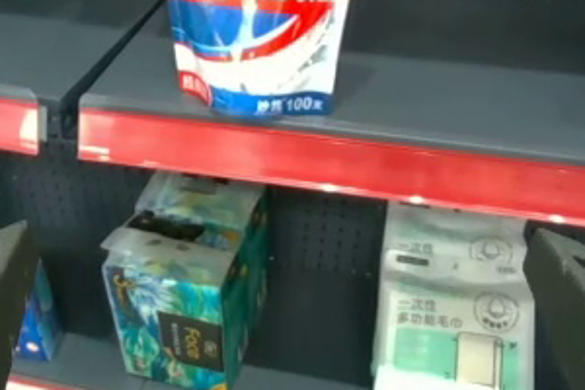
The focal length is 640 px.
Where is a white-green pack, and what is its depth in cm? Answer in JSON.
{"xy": [453, 348], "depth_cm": 69.5}
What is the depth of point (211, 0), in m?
0.44
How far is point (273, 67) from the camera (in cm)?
44.4
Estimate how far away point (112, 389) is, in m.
0.73
